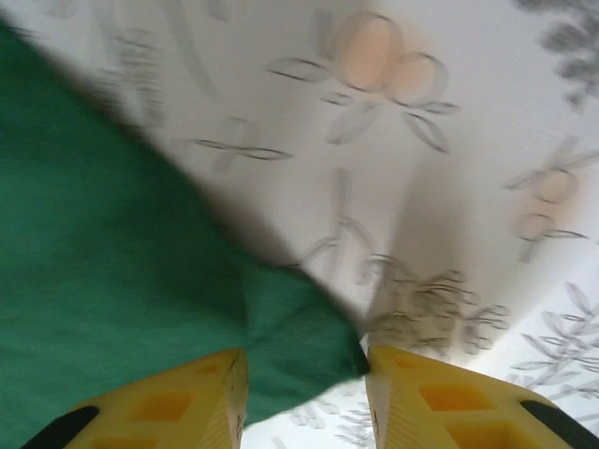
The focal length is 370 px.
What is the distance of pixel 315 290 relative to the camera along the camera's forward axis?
0.301 ft

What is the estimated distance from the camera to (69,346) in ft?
0.382

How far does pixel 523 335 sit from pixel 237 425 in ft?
0.228

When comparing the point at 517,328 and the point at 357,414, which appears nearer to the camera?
the point at 517,328

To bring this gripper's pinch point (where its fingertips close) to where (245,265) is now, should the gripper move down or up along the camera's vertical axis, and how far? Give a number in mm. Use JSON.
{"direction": "up", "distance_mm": 25}

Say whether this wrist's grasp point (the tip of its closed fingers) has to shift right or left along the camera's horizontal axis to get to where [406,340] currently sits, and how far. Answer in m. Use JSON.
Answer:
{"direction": "right", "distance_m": 0.026}

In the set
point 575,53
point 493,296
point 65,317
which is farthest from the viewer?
point 65,317

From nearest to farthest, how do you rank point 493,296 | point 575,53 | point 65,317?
point 575,53 < point 493,296 < point 65,317

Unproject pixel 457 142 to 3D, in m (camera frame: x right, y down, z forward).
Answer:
(0.030, -0.016, 0.070)

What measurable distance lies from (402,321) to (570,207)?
0.044m

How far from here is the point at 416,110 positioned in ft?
0.225

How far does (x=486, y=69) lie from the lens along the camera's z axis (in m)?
0.063

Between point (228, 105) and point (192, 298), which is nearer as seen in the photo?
point (228, 105)

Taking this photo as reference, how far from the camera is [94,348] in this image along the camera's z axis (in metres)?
0.115

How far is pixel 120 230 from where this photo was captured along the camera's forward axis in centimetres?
9.3

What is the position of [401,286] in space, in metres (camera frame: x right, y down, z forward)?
(0.023, 0.015, 0.087)

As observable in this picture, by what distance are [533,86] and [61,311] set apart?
0.433 ft

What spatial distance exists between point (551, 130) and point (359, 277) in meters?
0.049

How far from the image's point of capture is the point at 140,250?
0.094 meters

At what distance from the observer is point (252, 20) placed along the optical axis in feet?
0.222

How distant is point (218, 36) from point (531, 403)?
8.8 centimetres

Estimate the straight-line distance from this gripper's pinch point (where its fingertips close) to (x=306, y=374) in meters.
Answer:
0.010

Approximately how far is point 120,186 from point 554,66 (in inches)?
3.63

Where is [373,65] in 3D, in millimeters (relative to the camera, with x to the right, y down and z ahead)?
(13, -29, 67)

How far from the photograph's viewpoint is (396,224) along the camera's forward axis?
0.262ft

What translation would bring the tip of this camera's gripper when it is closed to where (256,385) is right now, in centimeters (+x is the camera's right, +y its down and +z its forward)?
(-1.5, 1.2, 1.4)

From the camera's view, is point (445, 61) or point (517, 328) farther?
point (517, 328)
